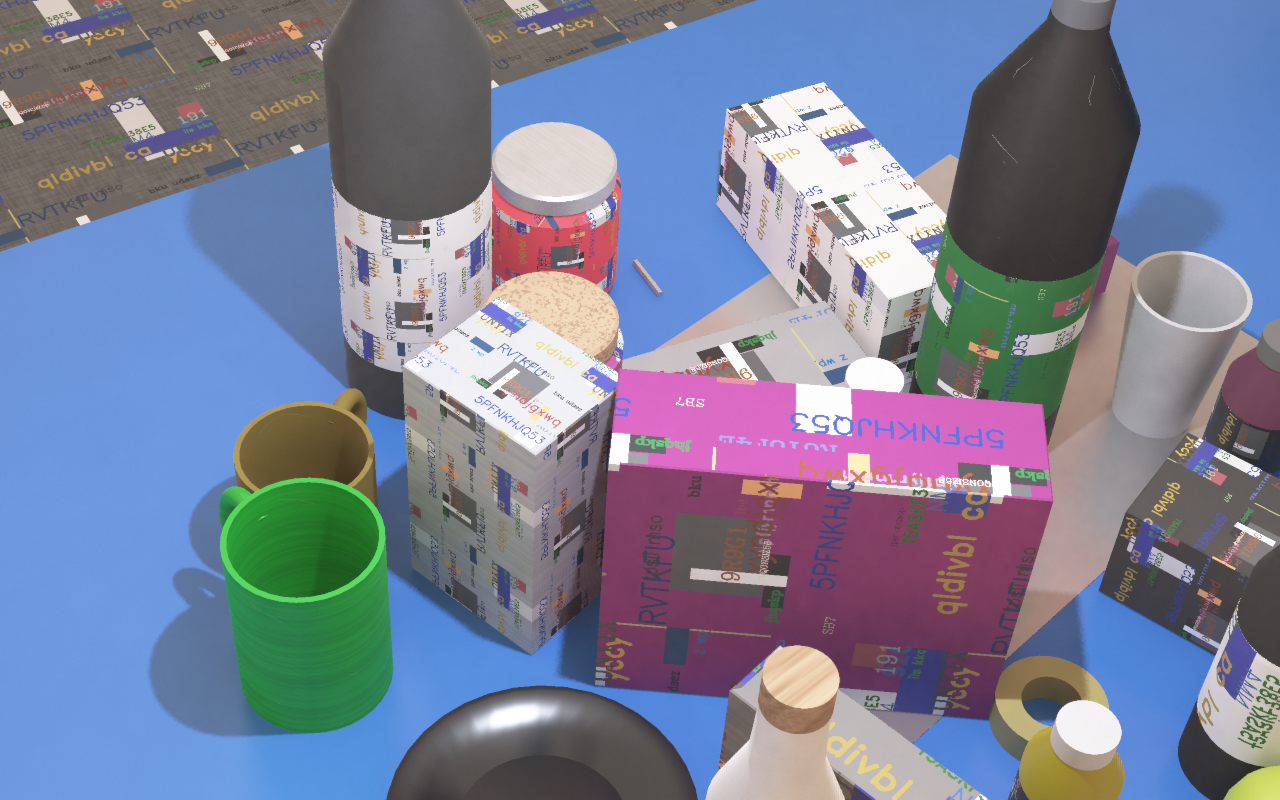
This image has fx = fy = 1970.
### Give me the width of the mug @ (314, 638), please.
7.7 cm

### What's the end-to-end length of the mug @ (314, 638)?
13.1 cm

### Say the depth of the box @ (509, 471).
96.0 cm

### camera to the bottle @ (1030, 215) distance pls
101.5 cm

### Of the mug @ (314, 638) and the driver bit, which lies nearer to the camera?
the mug

